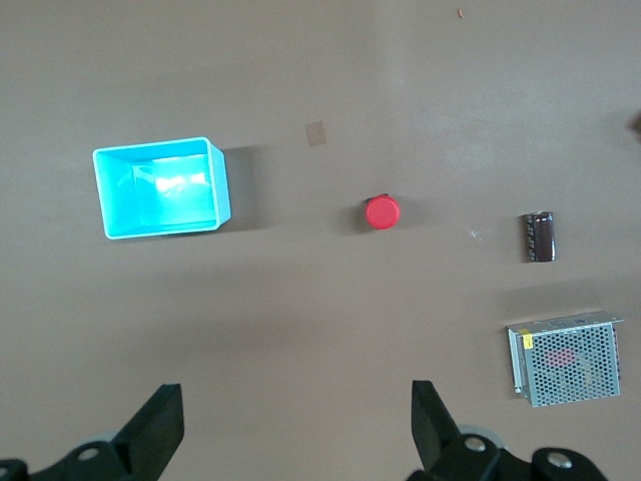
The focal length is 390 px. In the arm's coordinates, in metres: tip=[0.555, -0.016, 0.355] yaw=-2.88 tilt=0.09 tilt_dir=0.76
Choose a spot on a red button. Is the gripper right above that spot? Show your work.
Red button: at (382, 210)
Where the gripper would land: (338, 254)
Gap right in the picture ~ 0.055 m
Gap up in the picture ~ 0.062 m
Picture right, in the arm's axes = (cos(yaw), sin(yaw)) = (cos(-2.88), sin(-2.88)) = (-0.966, -0.259)
Picture up, in the arm's axes = (-sin(yaw), cos(yaw)) = (0.259, -0.966)
Move = gap right * picture right + gap up * picture up = 0.055 * (-0.966, -0.259) + 0.062 * (0.259, -0.966) = (-0.037, -0.074) m
New position = tip + move = (0.555, -0.016) + (-0.037, -0.074) = (0.518, -0.090) m
Distance to move = sqrt((-0.037)**2 + (-0.074)**2) = 0.083 m
Lined up (within 0.02 m)? 0.083 >= 0.02, so no
